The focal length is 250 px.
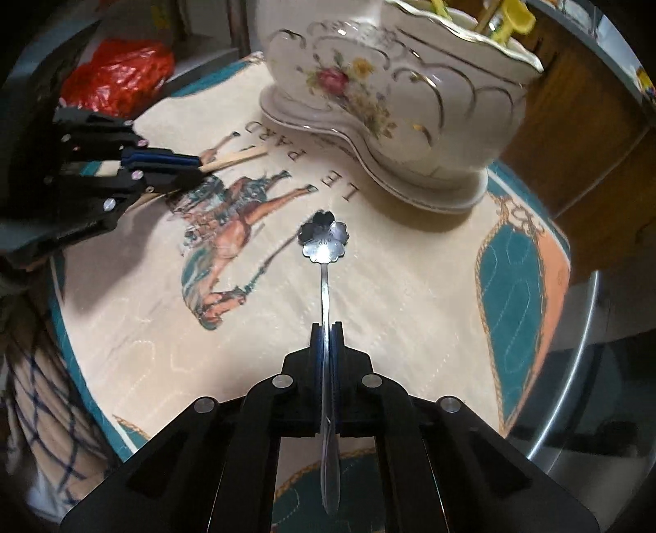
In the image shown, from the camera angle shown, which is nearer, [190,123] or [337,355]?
[337,355]

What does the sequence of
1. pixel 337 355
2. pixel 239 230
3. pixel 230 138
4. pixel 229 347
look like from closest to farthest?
pixel 337 355 < pixel 229 347 < pixel 239 230 < pixel 230 138

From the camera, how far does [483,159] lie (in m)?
0.106

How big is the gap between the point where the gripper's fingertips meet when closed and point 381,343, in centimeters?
2.7

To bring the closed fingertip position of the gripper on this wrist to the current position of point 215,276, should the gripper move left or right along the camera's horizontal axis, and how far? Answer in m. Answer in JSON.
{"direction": "left", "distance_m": 0.066}

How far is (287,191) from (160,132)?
0.514 feet

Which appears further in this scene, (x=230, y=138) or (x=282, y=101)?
(x=230, y=138)

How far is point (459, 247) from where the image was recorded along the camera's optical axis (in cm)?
15.2

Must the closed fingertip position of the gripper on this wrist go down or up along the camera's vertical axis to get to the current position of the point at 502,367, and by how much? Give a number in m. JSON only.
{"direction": "down", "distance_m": 0.025}

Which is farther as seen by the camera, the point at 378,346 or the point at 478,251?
the point at 478,251

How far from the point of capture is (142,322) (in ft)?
0.399

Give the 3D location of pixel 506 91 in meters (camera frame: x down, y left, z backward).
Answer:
(-0.074, -0.074, -0.064)

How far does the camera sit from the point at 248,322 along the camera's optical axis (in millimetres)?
129

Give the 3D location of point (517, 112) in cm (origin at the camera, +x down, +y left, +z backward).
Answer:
(-7.3, -8.8, -7.4)

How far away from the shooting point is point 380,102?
9.9 centimetres

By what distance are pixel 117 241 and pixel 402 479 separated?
0.685ft

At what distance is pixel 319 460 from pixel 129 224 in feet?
0.653

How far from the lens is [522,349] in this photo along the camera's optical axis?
0.424 feet

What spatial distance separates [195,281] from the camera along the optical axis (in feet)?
0.438

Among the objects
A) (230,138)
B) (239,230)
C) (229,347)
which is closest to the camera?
(229,347)

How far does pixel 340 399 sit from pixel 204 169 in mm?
171

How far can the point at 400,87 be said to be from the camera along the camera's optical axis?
3.31 inches

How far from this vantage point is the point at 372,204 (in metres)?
0.159

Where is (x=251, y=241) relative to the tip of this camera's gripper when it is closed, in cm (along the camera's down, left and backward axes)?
(-5.4, 4.6, -1.5)

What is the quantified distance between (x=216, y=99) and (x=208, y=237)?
0.522 feet

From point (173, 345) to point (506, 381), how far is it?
0.206 m

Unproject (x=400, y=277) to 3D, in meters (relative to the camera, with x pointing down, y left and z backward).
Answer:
(0.004, -0.042, -0.143)
